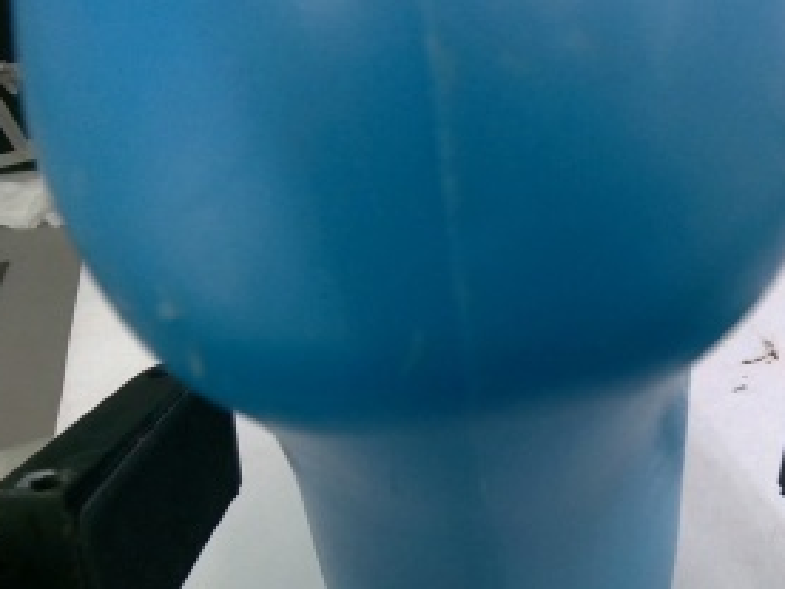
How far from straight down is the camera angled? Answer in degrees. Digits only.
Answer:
52
